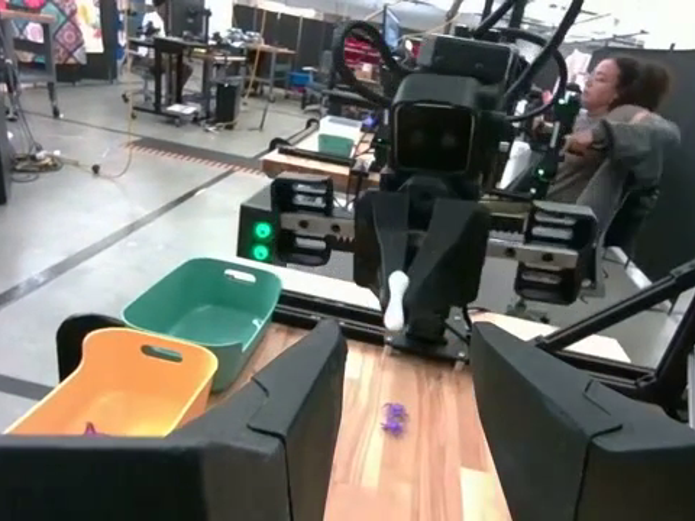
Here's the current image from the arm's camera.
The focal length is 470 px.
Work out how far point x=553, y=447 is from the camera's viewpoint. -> It's about 2.6 in away.
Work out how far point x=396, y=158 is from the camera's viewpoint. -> It's about 10.9 in away.
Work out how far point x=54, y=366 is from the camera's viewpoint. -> It's about 68.1 in away.
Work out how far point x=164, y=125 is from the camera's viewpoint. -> It's about 209.5 in away.
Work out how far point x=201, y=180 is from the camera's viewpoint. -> It's about 155.2 in away.
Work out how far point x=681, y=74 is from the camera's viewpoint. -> It's about 128.4 in away.
